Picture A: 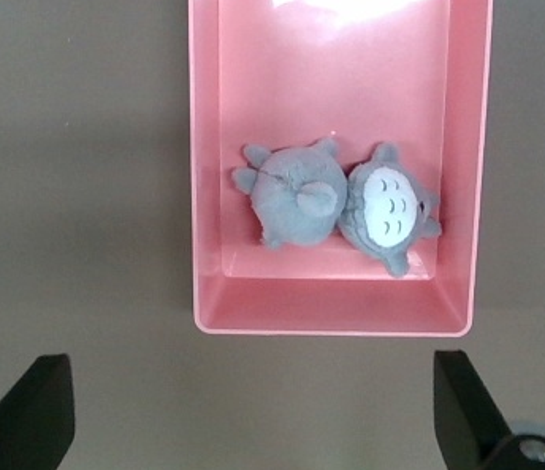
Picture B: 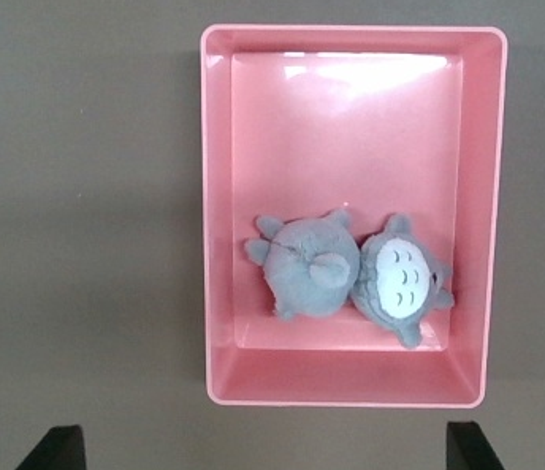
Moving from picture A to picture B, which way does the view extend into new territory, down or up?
Up
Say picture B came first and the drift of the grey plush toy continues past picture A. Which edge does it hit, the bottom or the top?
The top
